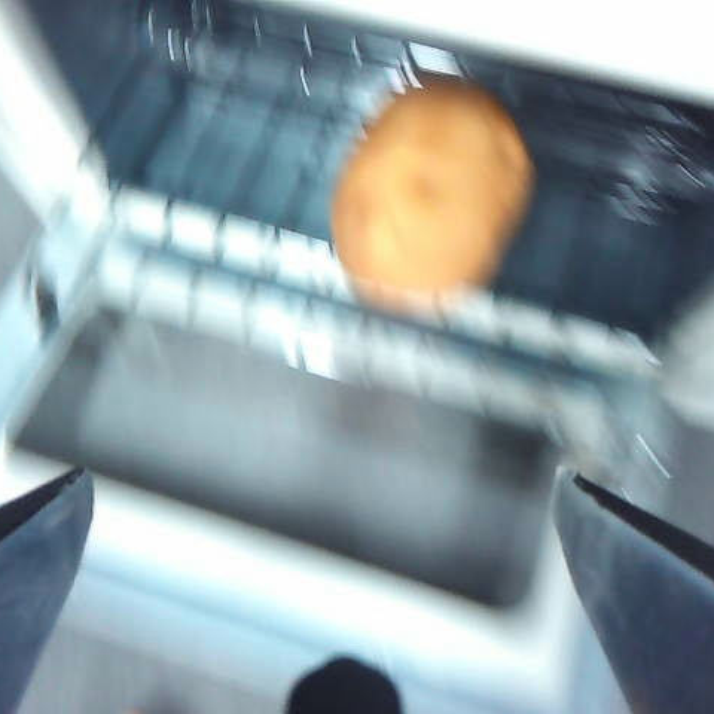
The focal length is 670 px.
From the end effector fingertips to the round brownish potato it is 0.110 metres.
